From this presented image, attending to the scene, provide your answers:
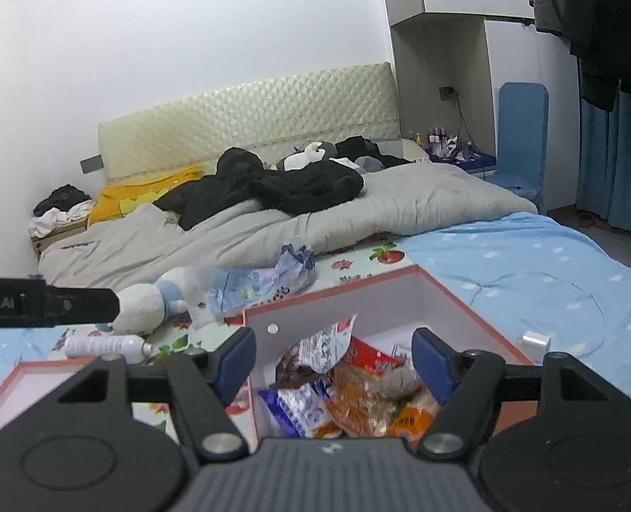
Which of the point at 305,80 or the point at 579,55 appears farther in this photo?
the point at 305,80

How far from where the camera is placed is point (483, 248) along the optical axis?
0.869 metres

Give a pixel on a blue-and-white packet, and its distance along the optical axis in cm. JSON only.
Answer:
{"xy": [289, 405], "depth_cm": 46.2}

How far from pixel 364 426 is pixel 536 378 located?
1.343ft

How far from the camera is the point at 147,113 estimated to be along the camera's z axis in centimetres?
198.0

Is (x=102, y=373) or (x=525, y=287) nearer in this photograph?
(x=102, y=373)

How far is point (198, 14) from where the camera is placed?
6.085 ft

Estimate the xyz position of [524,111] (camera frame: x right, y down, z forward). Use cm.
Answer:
(103.8, -72.1, 158.1)

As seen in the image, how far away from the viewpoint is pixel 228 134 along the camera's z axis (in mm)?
2089

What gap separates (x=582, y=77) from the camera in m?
1.068

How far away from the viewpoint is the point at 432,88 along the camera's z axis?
2139 mm

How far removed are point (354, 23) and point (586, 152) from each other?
1.730 metres

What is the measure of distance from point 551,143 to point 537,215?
56.22 inches

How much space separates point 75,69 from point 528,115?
2.677 meters

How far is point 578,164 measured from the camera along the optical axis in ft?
6.693

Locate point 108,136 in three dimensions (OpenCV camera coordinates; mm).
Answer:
(-1284, -727, 1997)

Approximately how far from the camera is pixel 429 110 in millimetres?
2189

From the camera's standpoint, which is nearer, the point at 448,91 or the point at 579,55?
the point at 579,55
